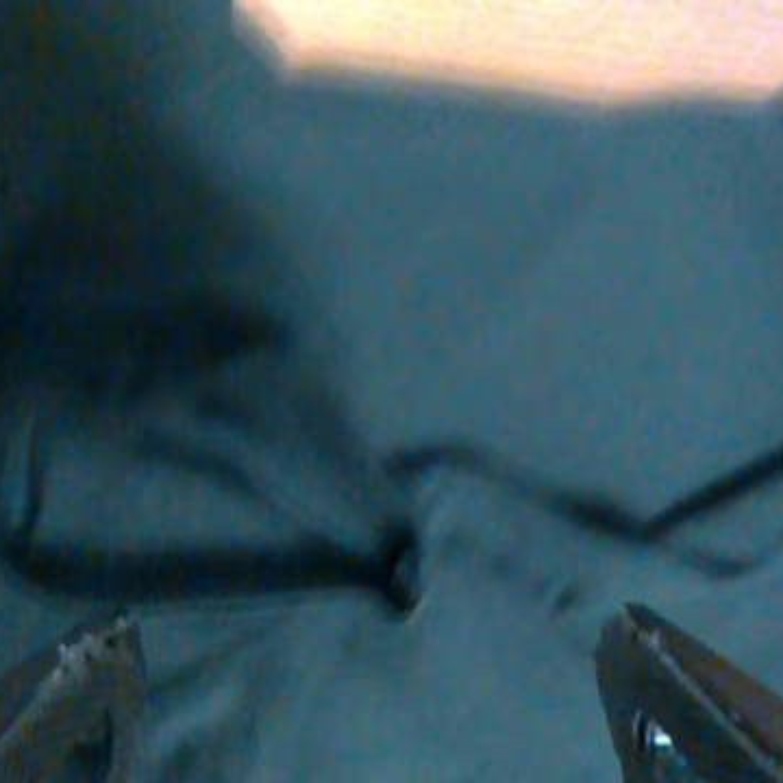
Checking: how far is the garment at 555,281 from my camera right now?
29.4 cm or so.

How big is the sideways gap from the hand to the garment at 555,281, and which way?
My estimate is 7.5 cm right.

